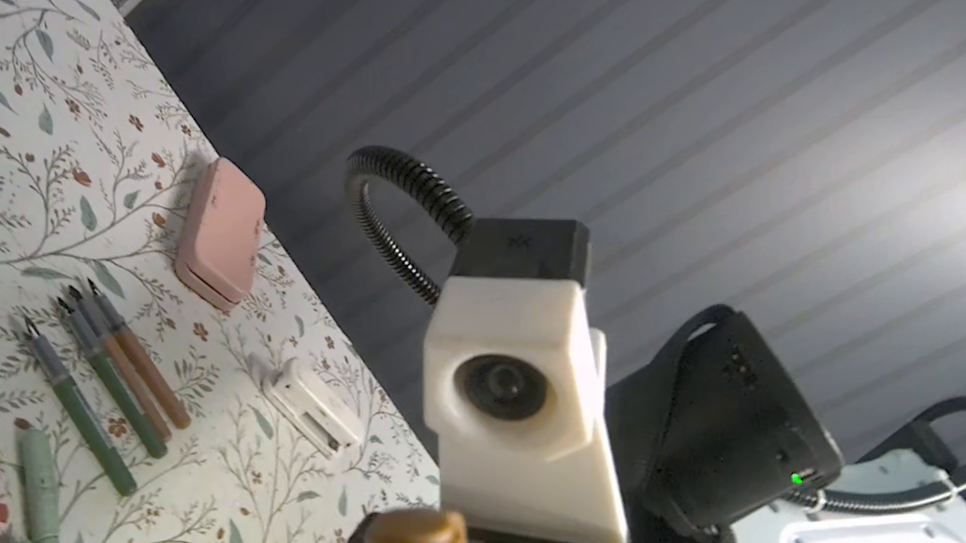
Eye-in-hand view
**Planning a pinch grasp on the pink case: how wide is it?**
Side to side, the width of the pink case is about 7.5 cm.

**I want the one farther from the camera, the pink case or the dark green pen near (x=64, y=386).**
Checking the pink case against the dark green pen near (x=64, y=386), the farther from the camera turns out to be the pink case.

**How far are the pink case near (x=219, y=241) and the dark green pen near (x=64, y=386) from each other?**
Taking depth into account, the pink case near (x=219, y=241) and the dark green pen near (x=64, y=386) are 20.5 cm apart.

